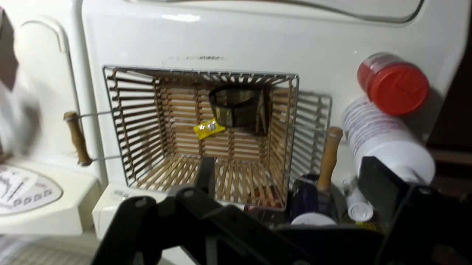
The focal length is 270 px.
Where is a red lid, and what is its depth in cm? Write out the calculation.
Pixel: (397, 92)
Opposite edges: (380, 70), (417, 107)
Size in pixels = √((417 − 380)² + (107 − 70)²) = 52 px
Real size ≈ 7.0 cm
Depth = focal length × real size ÷ size in pixels = 270 × 7.0 ÷ 52 = 36.3 cm
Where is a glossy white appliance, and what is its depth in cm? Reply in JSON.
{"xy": [308, 39], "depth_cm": 49.2}
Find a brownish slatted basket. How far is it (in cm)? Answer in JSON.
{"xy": [159, 103], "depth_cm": 59.4}
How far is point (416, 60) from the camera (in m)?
0.466
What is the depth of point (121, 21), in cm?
55.6
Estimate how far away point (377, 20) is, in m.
0.465
